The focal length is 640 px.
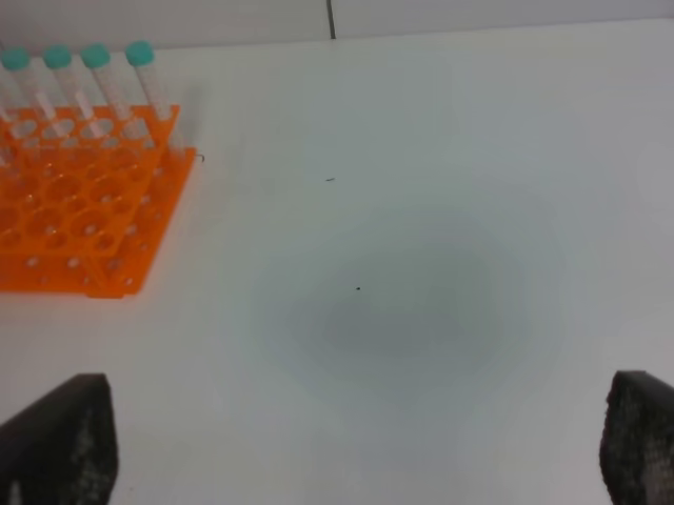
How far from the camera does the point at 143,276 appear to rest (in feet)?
1.606

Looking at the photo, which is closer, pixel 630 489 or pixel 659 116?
pixel 630 489

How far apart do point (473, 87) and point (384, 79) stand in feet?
0.289

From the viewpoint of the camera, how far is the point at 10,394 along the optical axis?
0.097 metres

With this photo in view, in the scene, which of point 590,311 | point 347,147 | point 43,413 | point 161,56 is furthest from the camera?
point 161,56

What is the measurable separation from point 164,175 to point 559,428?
14.38 inches

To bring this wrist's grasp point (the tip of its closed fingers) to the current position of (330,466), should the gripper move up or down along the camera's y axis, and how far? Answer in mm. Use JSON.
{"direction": "down", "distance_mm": 98}

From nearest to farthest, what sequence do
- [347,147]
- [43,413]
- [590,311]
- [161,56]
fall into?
[43,413], [590,311], [347,147], [161,56]

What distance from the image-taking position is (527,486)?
1.228 feet

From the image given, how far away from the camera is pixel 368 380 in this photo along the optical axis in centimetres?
42.4

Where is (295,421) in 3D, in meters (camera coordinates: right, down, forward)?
(-0.028, 0.107, 0.408)

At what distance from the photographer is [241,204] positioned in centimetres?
53.8

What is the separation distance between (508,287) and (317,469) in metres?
0.190

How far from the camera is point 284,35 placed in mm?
705

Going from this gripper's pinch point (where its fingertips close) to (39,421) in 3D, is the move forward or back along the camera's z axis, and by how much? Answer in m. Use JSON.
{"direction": "back", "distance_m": 0.020}

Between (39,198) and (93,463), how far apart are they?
1.433 ft

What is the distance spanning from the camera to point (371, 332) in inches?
17.67

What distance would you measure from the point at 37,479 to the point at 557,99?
0.598m

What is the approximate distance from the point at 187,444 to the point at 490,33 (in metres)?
0.526

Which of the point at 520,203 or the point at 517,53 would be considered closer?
the point at 520,203

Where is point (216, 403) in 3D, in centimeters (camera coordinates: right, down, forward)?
(-8.0, 9.8, 41.9)

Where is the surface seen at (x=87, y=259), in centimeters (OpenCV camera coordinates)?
(-17.8, 0.4, 45.8)

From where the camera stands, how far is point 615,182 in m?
0.533

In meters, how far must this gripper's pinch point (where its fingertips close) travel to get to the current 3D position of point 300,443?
0.293

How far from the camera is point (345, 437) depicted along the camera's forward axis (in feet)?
1.310

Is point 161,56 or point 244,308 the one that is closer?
point 244,308

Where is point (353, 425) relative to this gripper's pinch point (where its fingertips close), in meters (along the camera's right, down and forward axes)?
(0.006, 0.078, 0.284)
